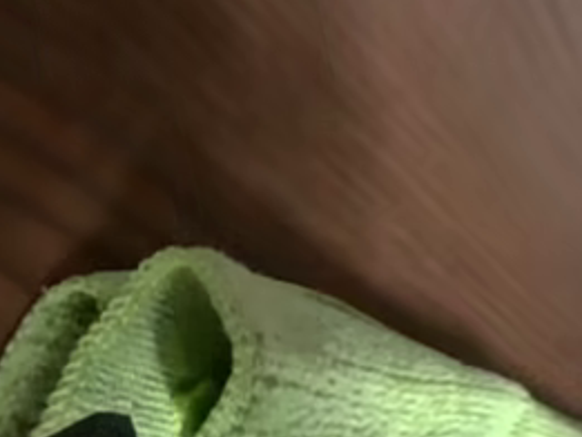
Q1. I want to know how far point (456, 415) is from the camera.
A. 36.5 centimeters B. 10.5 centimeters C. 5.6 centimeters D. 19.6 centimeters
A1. D.

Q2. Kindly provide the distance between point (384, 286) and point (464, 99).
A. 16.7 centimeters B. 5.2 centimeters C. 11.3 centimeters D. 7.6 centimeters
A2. D.

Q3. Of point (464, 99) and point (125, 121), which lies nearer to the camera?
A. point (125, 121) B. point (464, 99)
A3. A.

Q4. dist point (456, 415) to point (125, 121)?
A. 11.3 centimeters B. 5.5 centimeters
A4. A.

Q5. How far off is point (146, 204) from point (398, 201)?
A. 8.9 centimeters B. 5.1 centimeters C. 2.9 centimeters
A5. A.

